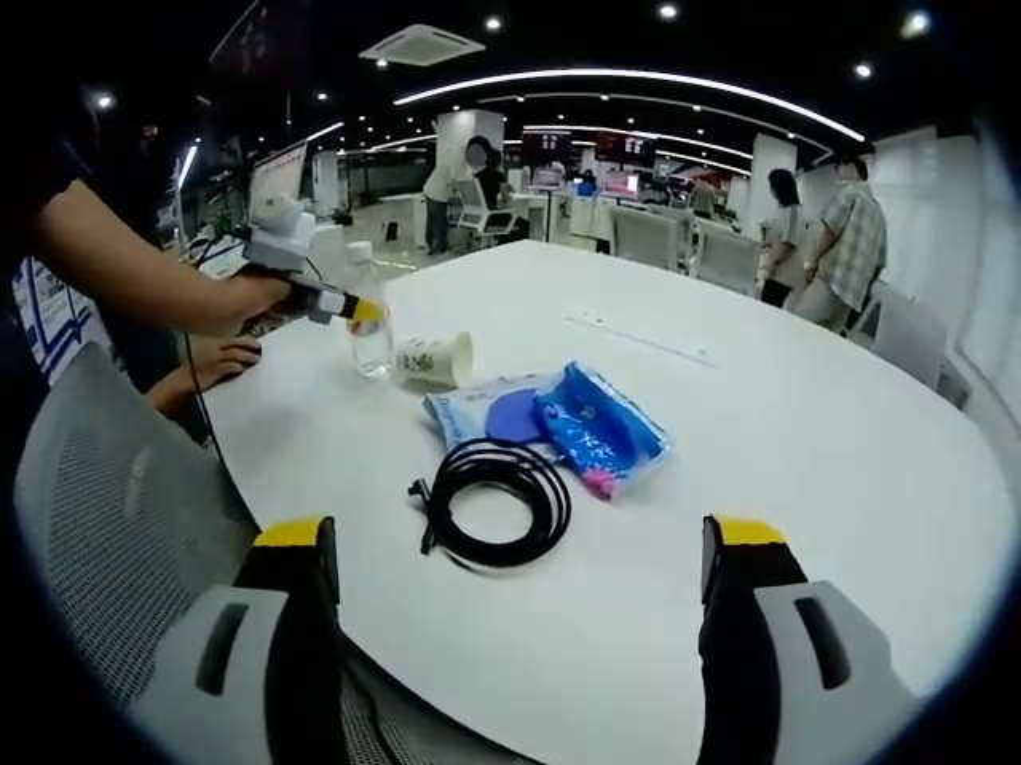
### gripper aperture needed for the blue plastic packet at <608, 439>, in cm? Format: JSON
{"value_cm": 8.6}

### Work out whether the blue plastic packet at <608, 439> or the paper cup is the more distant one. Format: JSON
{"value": "paper cup"}

